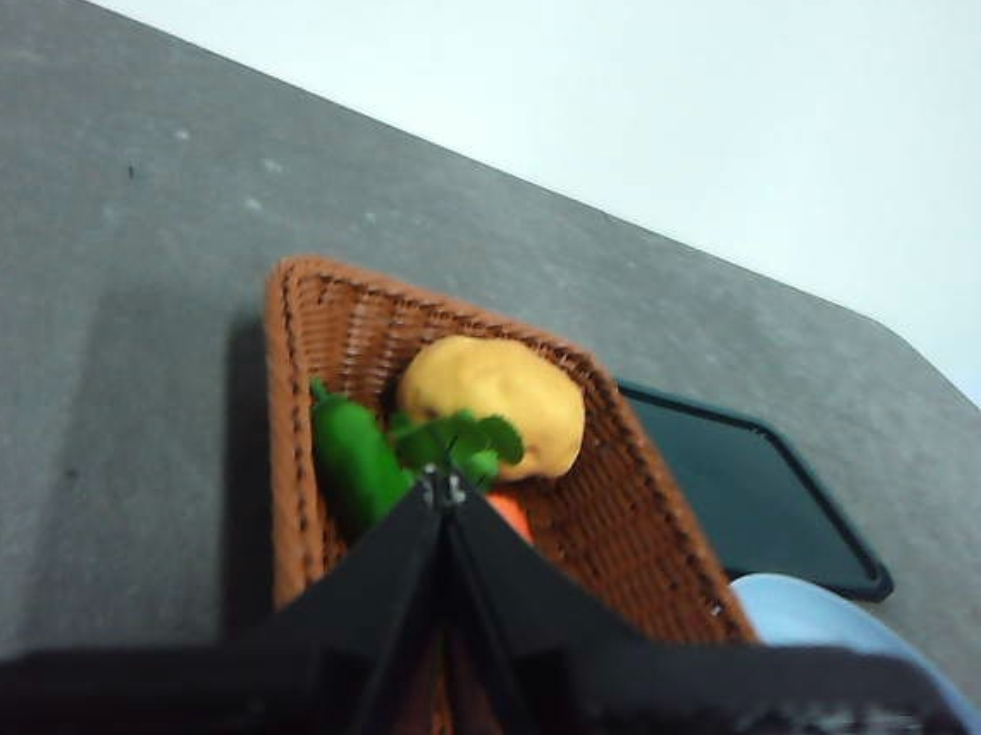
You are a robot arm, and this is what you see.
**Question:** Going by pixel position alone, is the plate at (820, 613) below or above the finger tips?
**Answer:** Below.

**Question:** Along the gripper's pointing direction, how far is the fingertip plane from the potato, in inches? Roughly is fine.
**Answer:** 8 inches.

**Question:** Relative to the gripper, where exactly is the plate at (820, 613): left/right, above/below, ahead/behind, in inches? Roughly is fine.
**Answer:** Right by 8 inches, then down by 9 inches, then forward by 9 inches.

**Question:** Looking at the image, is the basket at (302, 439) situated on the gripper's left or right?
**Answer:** Left.

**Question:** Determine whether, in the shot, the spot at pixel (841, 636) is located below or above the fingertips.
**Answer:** Below.

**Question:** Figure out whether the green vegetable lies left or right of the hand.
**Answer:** Left.

